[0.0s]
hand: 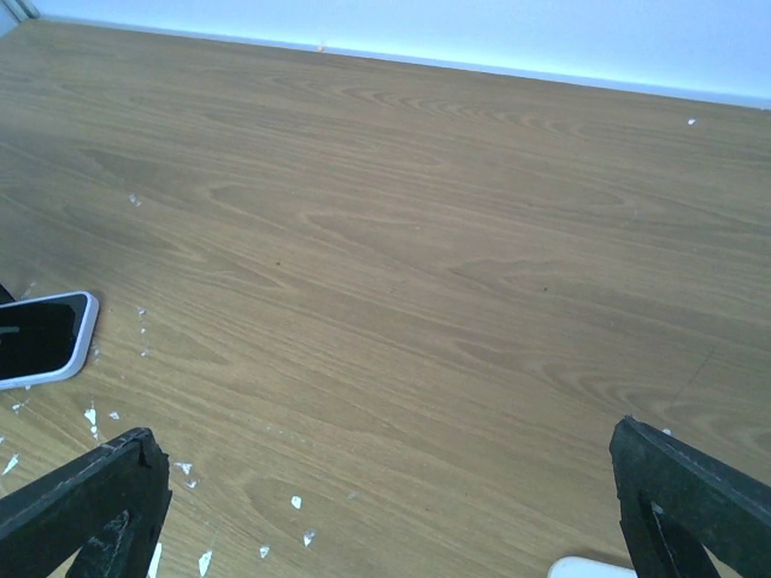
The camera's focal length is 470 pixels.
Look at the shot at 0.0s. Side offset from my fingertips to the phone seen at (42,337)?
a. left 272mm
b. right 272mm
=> a.
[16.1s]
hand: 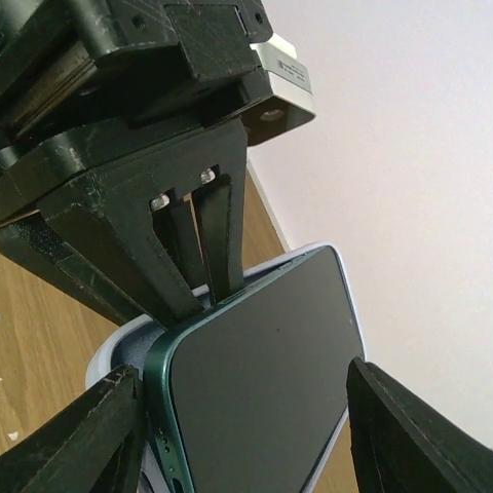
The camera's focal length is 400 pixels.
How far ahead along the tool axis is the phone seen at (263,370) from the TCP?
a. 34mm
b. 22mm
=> b.
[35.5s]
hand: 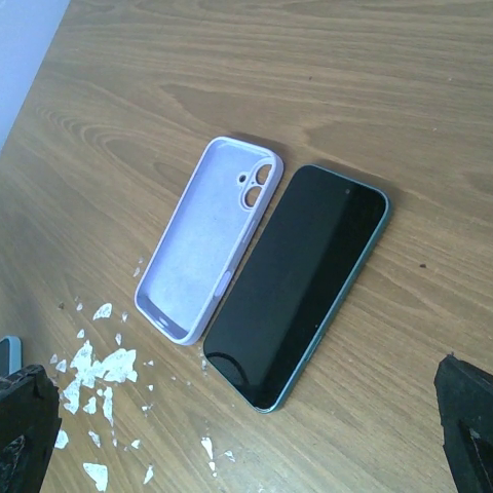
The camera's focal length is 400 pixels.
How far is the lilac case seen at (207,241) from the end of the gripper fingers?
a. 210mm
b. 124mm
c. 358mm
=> a.
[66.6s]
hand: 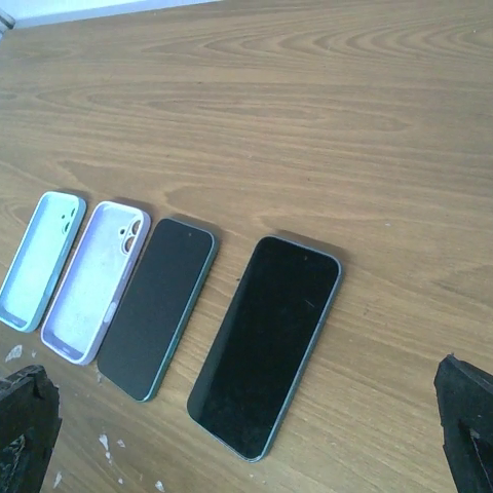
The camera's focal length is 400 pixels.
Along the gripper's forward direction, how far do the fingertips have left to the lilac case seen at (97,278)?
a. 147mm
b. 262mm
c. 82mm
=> b.
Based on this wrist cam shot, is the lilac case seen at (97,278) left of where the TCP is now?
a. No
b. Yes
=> b.
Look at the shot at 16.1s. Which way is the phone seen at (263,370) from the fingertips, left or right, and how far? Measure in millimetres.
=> right 5mm
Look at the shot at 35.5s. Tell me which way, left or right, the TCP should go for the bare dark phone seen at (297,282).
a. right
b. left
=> a.
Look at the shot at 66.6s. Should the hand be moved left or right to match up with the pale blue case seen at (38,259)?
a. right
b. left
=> b.
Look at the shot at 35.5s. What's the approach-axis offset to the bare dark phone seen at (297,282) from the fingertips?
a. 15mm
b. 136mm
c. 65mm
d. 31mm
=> b.
